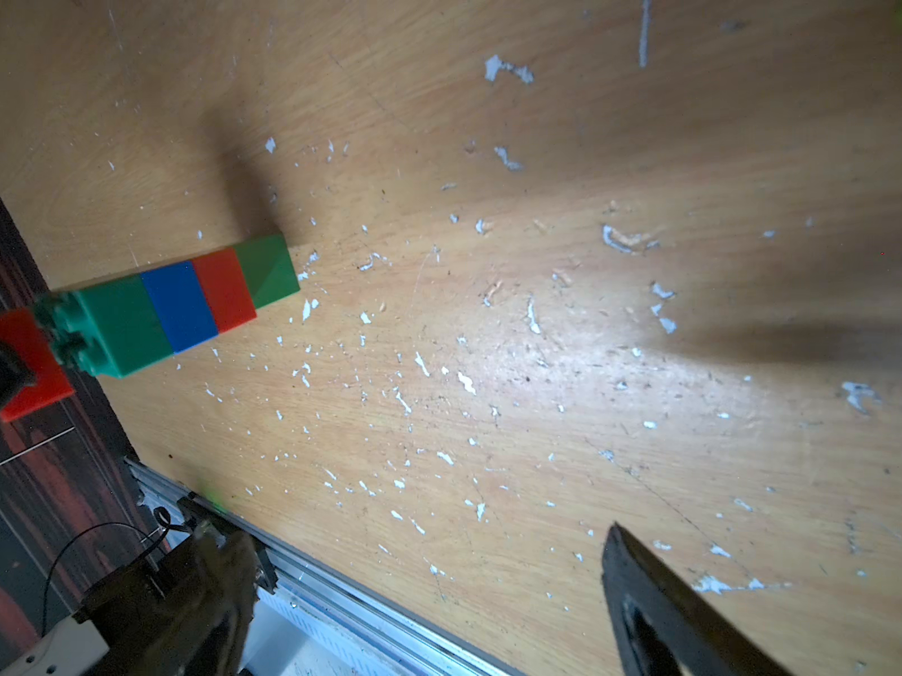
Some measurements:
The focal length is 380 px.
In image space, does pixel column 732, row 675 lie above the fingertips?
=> No.
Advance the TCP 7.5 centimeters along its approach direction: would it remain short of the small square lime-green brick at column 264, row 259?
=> Yes.
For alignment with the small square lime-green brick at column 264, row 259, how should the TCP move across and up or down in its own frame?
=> It's 8.0 centimeters to the left and 3.4 centimeters up in the gripper's frame.
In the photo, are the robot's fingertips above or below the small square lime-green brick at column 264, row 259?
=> The robot's fingertips appear below the small square lime-green brick at column 264, row 259 in the photo.
